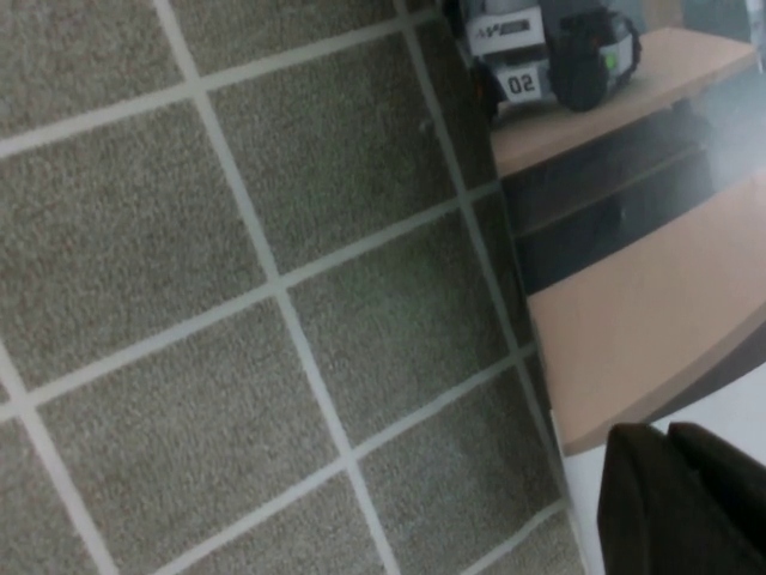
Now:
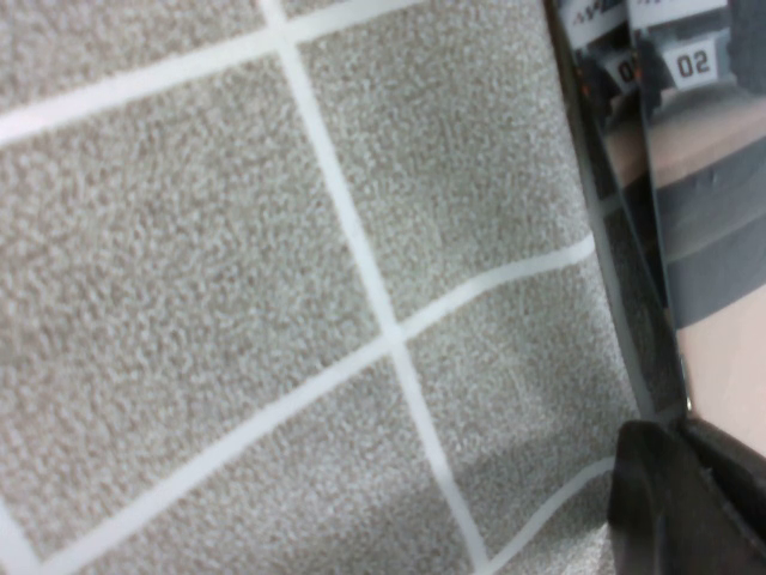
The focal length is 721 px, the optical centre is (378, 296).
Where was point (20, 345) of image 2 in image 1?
[23, 266]
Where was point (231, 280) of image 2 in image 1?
[157, 238]
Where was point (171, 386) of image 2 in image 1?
[116, 300]
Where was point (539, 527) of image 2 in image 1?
[398, 432]
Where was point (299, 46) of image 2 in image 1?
[208, 93]
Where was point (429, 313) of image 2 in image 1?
[306, 270]
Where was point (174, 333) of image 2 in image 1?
[118, 268]
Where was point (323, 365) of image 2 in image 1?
[222, 298]
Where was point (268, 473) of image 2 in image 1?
[180, 363]
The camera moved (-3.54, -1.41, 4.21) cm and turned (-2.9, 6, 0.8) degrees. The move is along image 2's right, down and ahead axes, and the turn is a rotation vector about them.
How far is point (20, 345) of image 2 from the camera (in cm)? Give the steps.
In image 1: (23, 266)
Lens distortion: small
With the camera's turn undone = (23, 266) rotated by (2.9, -6, -0.8) degrees = (-78, 232)
Disparity in y = 232 - 345 = -113 px
Pixels from centre = 232 - 296 = -64 px
Depth = (focal length * move down - pixels from centre * move ahead) / disparity = (721 * (-1.41) - (-64) * 4.21) / (-113) = (-1016.61 - (-269.44)) / (-113) = -747.17 / (-113) = 6.6 cm
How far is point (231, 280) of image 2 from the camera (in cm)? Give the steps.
In image 1: (157, 238)
Lens distortion: small
With the camera's turn undone = (157, 238) rotated by (2.9, -6, -0.8) degrees = (69, 202)
Disparity in x = 69 - 231 = -162 px
Pixels from centre = 69 - 378 = -309 px
Depth = (focal length * move right - pixels from centre * move ahead) / disparity = (721 * (-3.54) - (-309) * 4.21) / (-162) = (-2552.34 - (-1300.89)) / (-162) = -1251.45 / (-162) = 7.7 cm
